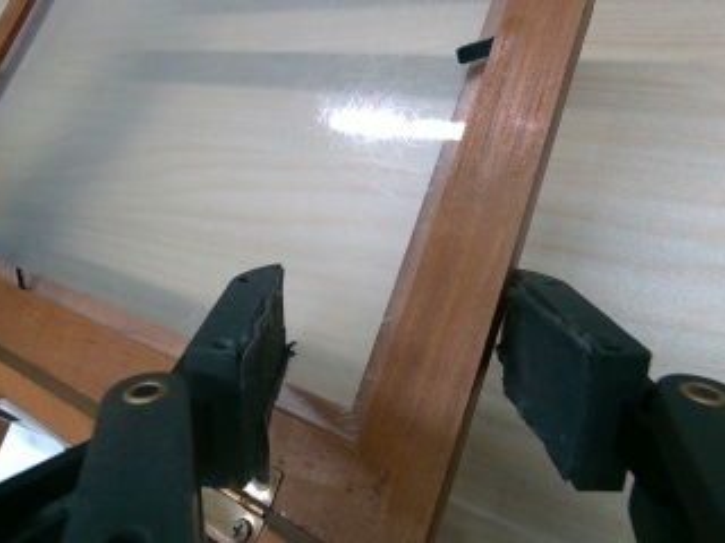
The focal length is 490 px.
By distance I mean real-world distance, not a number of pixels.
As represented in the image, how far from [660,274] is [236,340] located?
12.1 cm

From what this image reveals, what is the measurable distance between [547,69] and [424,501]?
8.4cm

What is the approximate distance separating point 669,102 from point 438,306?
0.12m

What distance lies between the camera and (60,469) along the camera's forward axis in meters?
0.06

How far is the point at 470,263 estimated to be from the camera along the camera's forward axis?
91mm

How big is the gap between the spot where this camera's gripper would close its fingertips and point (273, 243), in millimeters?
81

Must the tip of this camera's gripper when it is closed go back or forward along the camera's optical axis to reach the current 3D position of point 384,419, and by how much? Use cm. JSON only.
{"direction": "back", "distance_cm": 2.6}

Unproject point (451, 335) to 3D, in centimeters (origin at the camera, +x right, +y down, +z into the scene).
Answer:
(1.6, 1.1, 8.8)

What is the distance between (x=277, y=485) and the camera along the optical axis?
0.276ft

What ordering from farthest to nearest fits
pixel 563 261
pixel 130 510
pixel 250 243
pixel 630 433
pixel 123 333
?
pixel 250 243 > pixel 563 261 > pixel 123 333 > pixel 630 433 > pixel 130 510

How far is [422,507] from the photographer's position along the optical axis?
77 mm

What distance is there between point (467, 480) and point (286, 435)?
0.216 ft

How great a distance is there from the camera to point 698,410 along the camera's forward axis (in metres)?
0.06

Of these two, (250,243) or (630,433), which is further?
(250,243)

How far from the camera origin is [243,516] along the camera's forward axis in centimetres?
8.1

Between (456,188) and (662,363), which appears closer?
(456,188)

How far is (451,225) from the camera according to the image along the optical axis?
0.10 m

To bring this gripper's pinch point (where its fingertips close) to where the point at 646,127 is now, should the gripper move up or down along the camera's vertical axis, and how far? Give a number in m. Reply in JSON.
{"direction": "up", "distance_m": 0.052}

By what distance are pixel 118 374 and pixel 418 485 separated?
0.07 metres

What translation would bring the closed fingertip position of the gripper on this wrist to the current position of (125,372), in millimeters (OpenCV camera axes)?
(-62, 17, 0)

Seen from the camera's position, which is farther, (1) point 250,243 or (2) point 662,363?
(1) point 250,243

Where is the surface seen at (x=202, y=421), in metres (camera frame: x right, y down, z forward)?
(-0.023, 0.022, 0.071)

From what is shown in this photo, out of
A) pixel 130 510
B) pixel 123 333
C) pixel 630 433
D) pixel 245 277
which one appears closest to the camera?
pixel 130 510

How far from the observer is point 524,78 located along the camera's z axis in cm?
10.0

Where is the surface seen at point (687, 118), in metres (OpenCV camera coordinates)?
(0.101, -0.048, 0.155)

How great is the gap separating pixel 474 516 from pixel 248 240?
0.392ft

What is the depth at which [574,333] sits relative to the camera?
2.84 inches
